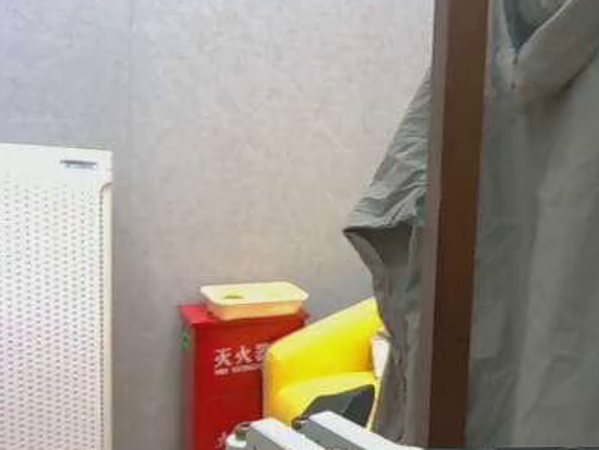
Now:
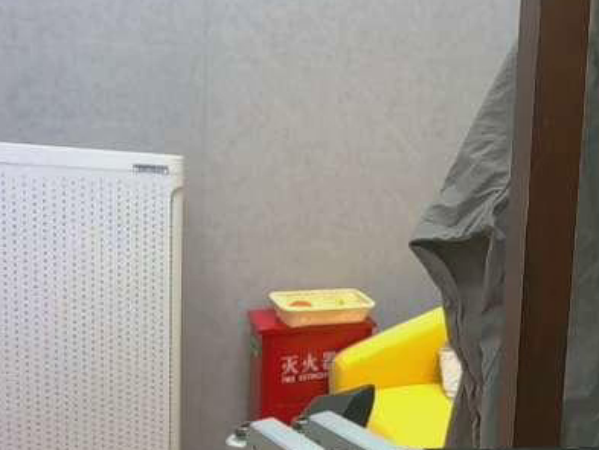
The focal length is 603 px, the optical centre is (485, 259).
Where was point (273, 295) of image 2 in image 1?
[205, 289]
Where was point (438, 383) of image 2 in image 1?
[371, 370]
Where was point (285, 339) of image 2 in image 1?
[218, 332]
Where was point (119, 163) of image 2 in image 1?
[45, 159]
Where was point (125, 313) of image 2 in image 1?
[53, 307]
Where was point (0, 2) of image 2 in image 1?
out of view
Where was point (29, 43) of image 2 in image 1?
out of view
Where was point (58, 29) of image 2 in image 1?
out of view
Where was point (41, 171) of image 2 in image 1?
out of view
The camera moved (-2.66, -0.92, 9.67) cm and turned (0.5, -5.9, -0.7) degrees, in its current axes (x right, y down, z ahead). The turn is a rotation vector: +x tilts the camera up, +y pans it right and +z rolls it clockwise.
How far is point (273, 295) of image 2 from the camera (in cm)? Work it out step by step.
Same point in image 1: (205, 289)
Lens distortion: small
Corrected for the turn = (205, 289) rotated by (-0.5, 5.9, 0.7) degrees = (277, 290)
Parallax in y = 290 - 295 = -5 px, too small to triangulate
Depth by eye: about 174.0 cm
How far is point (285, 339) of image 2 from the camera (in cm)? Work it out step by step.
Same point in image 1: (218, 332)
Lens distortion: small
Corrected for the turn = (218, 332) rotated by (-0.5, 5.9, 0.7) degrees = (288, 332)
Parallax in y = 332 - 339 = -7 px, too small to triangulate
Depth by eye: about 162.5 cm
